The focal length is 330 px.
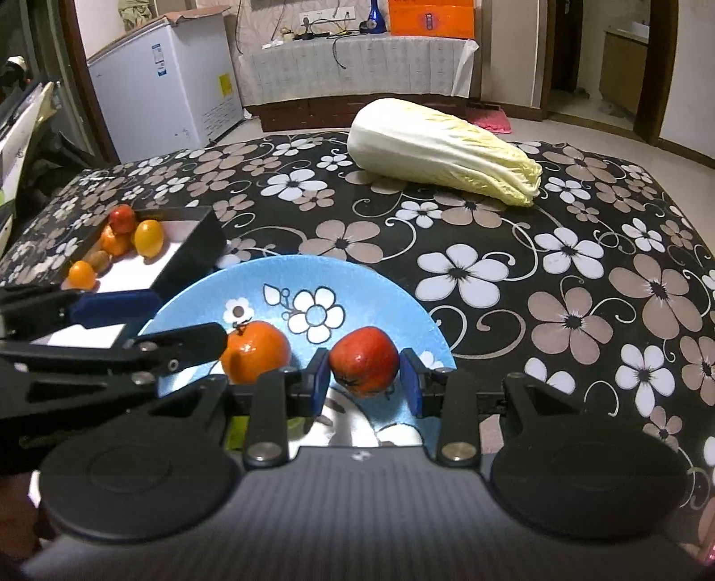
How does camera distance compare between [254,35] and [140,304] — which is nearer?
[140,304]

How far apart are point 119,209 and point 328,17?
196.2 cm

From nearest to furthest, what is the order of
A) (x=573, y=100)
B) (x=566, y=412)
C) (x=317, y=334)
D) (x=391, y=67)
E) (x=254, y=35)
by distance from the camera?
(x=566, y=412)
(x=317, y=334)
(x=391, y=67)
(x=254, y=35)
(x=573, y=100)

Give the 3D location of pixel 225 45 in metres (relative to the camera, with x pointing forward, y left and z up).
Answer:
(1.615, 0.883, 1.469)

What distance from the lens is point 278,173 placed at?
1.286ft

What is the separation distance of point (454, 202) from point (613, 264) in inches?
6.65

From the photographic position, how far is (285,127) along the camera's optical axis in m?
1.763

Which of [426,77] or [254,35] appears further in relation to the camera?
[254,35]

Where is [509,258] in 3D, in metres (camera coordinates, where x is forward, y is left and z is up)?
(0.256, -0.120, 0.013)

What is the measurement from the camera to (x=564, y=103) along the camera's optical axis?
6.667 ft

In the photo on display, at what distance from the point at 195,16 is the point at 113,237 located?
176.2 cm

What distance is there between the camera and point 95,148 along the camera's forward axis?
1.649 meters

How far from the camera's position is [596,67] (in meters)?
2.137

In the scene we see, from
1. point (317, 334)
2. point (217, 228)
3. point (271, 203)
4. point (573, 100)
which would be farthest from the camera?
point (573, 100)

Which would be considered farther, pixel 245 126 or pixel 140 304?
pixel 245 126

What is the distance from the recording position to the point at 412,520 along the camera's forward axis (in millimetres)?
39

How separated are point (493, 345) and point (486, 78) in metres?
2.002

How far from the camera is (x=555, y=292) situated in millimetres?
225

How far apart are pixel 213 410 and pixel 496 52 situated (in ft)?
6.973

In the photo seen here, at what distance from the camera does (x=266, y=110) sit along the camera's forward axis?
169.9cm

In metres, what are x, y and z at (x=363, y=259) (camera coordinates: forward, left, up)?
(0.269, 0.000, 0.012)

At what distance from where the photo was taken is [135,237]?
27.6cm
